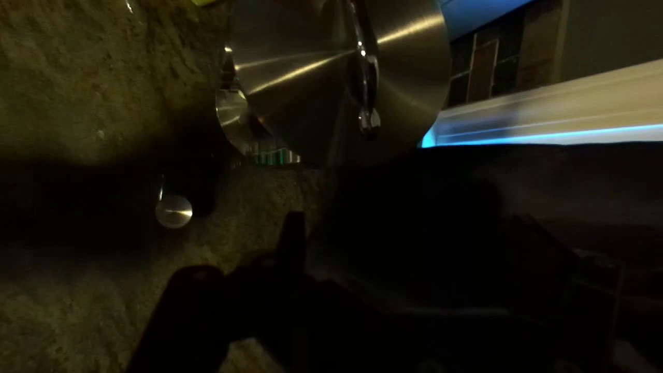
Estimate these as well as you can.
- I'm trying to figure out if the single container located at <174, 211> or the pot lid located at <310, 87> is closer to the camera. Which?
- The pot lid.
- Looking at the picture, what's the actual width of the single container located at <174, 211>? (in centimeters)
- 4.6 cm.
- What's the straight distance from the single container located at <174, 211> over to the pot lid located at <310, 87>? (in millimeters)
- 294 mm.
